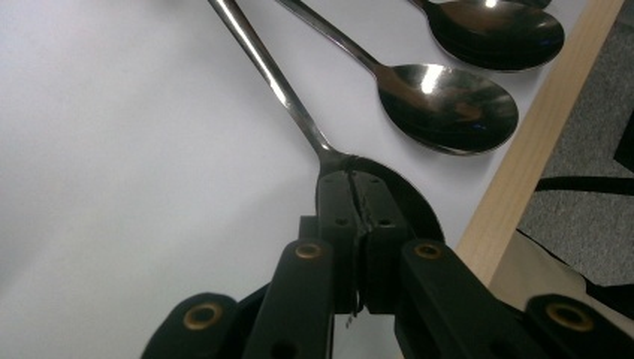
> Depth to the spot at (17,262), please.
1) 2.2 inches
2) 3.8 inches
2
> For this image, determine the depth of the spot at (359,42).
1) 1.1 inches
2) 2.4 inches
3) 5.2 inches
3
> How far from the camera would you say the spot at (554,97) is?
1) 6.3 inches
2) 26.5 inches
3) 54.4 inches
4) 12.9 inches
1
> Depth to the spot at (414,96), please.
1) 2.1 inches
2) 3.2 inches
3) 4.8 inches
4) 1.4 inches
3
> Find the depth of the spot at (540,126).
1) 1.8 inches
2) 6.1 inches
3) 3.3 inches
2
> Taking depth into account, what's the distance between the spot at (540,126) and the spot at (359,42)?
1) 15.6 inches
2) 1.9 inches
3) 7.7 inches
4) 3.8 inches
4
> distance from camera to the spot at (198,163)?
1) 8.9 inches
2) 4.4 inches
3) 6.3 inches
2
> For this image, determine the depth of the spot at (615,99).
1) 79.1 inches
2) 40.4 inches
2
